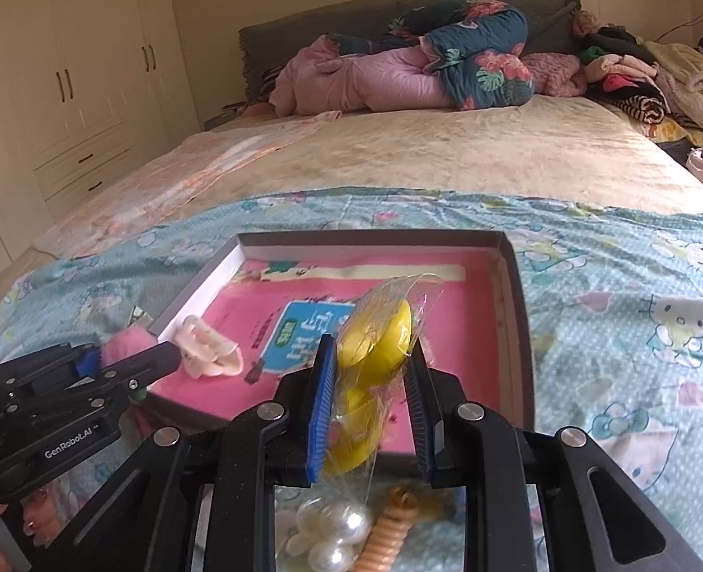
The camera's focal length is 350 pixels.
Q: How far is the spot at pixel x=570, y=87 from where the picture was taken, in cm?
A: About 113.5 cm.
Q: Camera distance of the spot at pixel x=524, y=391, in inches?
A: Depth: 7.2 in.
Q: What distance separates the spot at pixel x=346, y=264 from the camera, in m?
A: About 0.368 m from the camera.
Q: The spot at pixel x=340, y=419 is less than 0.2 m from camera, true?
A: yes
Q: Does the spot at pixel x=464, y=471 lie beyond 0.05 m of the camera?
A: yes
